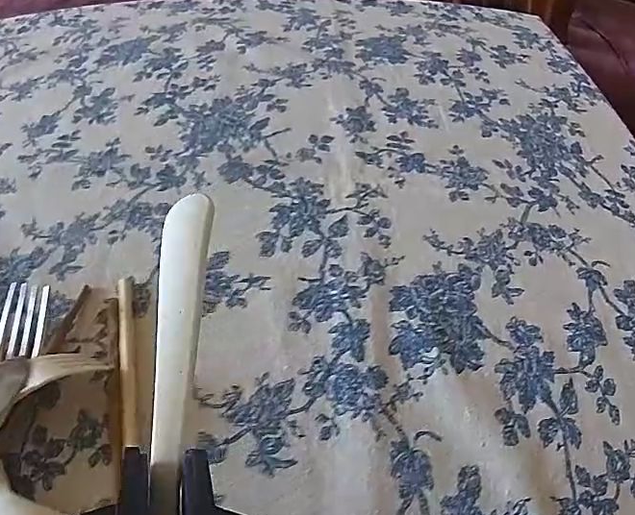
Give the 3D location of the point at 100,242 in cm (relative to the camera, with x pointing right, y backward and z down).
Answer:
(-11.8, -30.9, -0.9)

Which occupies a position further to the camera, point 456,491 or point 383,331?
point 383,331

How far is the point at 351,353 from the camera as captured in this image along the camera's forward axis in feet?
0.855

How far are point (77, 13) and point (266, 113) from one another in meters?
0.344

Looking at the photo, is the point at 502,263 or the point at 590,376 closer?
the point at 590,376

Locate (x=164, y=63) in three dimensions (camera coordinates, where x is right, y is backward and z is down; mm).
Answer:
(-124, -479, -169)

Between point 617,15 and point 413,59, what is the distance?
28.07 inches

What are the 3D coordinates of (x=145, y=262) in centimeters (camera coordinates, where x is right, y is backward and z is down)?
(-8.9, -29.8, 0.2)

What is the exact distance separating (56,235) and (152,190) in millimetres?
64

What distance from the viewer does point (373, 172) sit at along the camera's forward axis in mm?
363

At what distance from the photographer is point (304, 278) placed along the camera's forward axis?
29.4 cm

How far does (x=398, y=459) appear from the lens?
222 millimetres

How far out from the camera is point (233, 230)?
1.045ft

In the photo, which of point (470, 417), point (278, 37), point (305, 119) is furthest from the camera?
point (278, 37)

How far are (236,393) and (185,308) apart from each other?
116 mm

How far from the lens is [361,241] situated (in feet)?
1.035

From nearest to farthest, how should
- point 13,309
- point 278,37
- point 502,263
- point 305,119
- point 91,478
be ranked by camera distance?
1. point 91,478
2. point 13,309
3. point 502,263
4. point 305,119
5. point 278,37

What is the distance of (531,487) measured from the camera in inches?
8.47

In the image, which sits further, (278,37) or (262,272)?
(278,37)

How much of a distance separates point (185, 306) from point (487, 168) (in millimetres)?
285

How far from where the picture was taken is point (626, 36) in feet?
2.750

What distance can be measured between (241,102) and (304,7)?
0.221m

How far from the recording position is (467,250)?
31.5 centimetres
